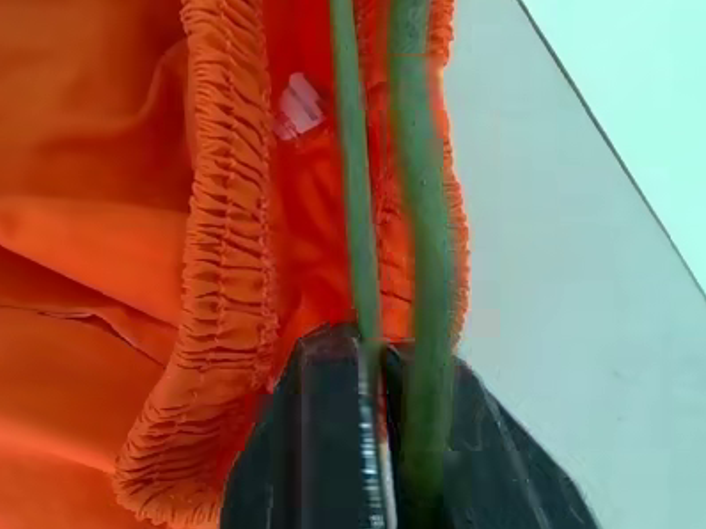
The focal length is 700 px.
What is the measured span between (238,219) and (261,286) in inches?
0.41

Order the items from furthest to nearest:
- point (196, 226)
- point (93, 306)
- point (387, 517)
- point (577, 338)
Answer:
point (577, 338) → point (93, 306) → point (196, 226) → point (387, 517)

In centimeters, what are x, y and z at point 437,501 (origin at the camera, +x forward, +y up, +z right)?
(6.3, -2.2, 0.8)

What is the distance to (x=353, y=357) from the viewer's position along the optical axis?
0.077 metres

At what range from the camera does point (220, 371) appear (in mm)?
100

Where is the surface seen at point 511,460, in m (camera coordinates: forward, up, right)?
(0.068, -0.019, 0.016)

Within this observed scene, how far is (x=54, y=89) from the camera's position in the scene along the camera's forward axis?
172 millimetres

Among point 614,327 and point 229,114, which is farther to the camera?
point 614,327

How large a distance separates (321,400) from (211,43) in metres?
0.063

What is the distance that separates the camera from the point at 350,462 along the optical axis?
6.5 cm

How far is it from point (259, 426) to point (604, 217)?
0.283 meters

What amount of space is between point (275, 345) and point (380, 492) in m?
0.047

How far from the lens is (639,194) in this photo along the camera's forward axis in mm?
337

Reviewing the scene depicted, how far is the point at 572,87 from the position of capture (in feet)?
1.148

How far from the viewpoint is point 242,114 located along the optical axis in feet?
0.350

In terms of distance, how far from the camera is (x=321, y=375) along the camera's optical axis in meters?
0.075

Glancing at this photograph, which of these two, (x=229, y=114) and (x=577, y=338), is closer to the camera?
(x=229, y=114)

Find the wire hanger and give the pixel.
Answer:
[423, 238]
